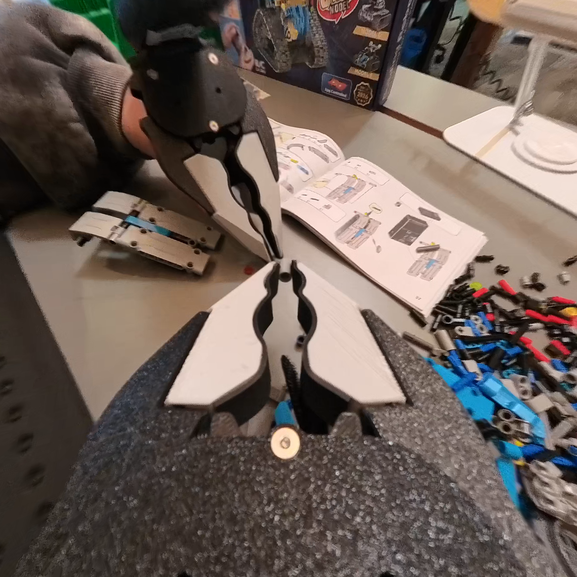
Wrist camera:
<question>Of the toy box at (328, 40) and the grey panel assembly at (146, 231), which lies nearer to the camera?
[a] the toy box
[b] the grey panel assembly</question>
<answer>[b]</answer>
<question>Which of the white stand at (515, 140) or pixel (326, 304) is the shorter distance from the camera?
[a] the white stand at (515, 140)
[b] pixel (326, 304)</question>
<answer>[b]</answer>
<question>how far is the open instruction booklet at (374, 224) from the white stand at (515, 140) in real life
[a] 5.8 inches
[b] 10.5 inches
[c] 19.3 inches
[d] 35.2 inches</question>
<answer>[b]</answer>
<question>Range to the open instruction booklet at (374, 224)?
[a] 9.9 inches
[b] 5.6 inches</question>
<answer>[a]</answer>
